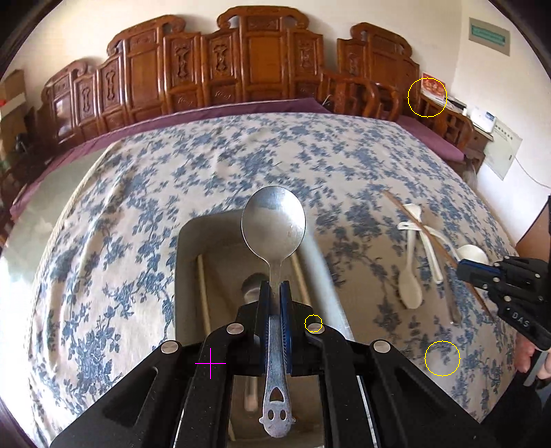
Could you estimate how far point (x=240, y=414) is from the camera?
12.8 cm
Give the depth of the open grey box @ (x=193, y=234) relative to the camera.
20.0 cm
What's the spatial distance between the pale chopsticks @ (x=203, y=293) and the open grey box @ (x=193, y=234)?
6.0 cm
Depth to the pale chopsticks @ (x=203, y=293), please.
19.9 cm
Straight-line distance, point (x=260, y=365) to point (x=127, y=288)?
20.9 cm
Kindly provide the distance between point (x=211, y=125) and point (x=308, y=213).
39.8 cm
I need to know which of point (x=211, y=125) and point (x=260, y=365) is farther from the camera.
Point (x=211, y=125)
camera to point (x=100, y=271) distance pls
20.6 cm
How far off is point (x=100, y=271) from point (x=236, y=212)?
20.6 cm
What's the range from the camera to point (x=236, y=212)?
20.7 cm
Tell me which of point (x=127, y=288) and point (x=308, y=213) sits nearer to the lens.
Point (x=127, y=288)
